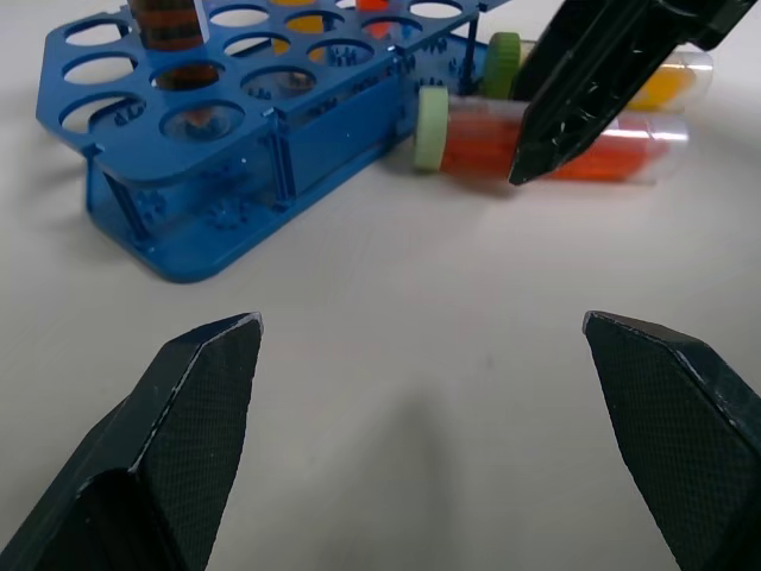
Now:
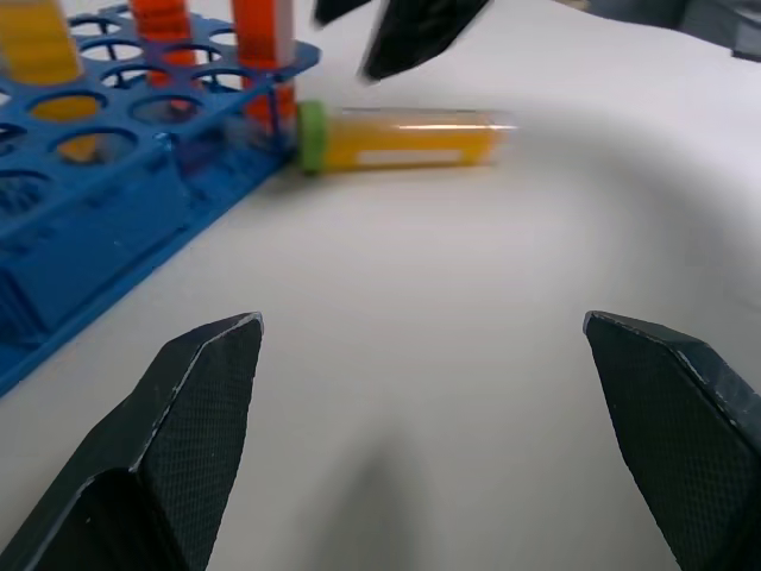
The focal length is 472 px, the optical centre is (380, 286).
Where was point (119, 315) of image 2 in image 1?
[338, 198]
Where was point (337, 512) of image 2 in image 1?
[520, 365]
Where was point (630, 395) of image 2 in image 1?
on the gripper
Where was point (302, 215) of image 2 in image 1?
hidden
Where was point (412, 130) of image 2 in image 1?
hidden
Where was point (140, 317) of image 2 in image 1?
[354, 201]
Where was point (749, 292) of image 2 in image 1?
out of view
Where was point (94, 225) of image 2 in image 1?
[336, 117]
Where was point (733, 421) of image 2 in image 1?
on the gripper
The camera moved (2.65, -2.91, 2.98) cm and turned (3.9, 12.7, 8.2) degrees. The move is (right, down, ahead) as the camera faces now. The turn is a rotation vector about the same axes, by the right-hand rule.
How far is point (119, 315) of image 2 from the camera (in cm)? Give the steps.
Match in image 1: (338, 198)
Lens distortion: small
Corrected for the turn = (338, 198) rotated by (-3.9, -12.7, -8.2) degrees = (219, 242)
Disparity in x = 219 - 119 = 100 px
Pixels from centre = 219 - 380 = -161 px
Depth = (focal length * move right - pixels from centre * move ahead) / disparity = (472 * 2.65 - (-161) * 2.98) / 100 = (1250.8 - (-479.78)) / 100 = 1730.58 / 100 = 17.3 cm
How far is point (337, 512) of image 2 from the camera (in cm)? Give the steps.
Match in image 1: (520, 365)
Lens distortion: small
Corrected for the turn = (520, 365) rotated by (-3.9, -12.7, -8.2) degrees = (424, 381)
Disparity in y = 381 - 512 = -131 px
Pixels from centre = 381 - 286 = 95 px
Depth = (focal length * move down - pixels from centre * move ahead) / disparity = (472 * (-2.91) - 95 * 2.98) / (-131) = (-1373.52 - 283.1) / (-131) = -1656.62 / (-131) = 12.6 cm
